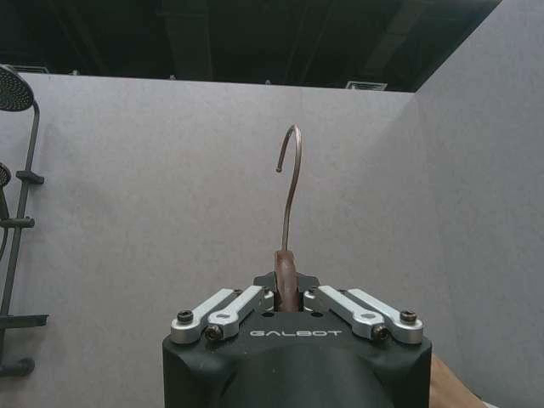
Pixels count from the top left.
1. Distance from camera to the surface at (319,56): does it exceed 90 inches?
Yes
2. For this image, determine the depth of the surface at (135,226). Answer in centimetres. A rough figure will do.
Somewhere near 139 centimetres.
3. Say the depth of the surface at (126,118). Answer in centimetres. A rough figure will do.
Depth: 151 centimetres.
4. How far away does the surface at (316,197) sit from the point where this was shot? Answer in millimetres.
Maybe 1543 millimetres.
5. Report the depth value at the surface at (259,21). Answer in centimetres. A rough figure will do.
Depth: 322 centimetres.
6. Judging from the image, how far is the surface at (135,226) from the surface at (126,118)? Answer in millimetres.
509 millimetres
